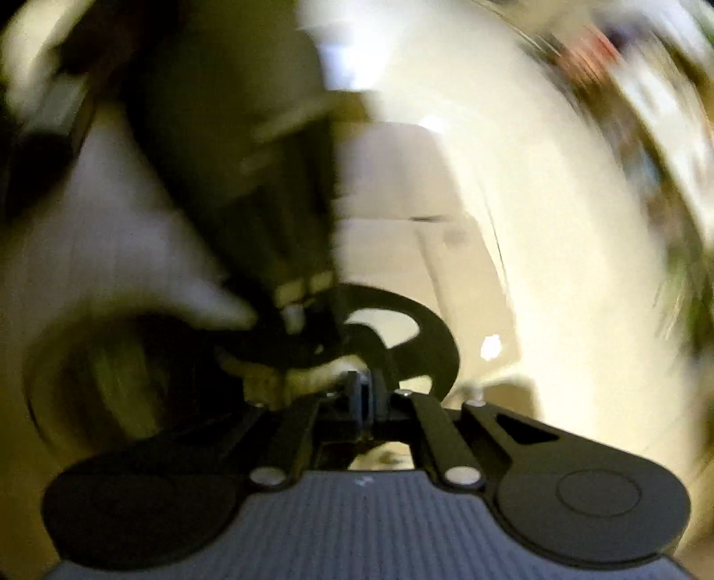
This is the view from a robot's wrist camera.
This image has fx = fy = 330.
How far away from the viewer does the point at (602, 374) sit? Answer: About 41.5 cm
Between the point at (89, 395) and the point at (459, 225), how far is it? Answer: About 30.3 cm
The point at (89, 395) farther than the point at (440, 516) by? Answer: About 9.0 cm
Okay, how far behind the point at (151, 289) does the point at (625, 323) sit? Answer: About 34.4 cm
How far does the point at (459, 225) lie from the point of view of this shot? Answer: About 28.0 cm
From where this photo was taken, how far away is the point at (634, 394)? Answer: About 45.1 cm
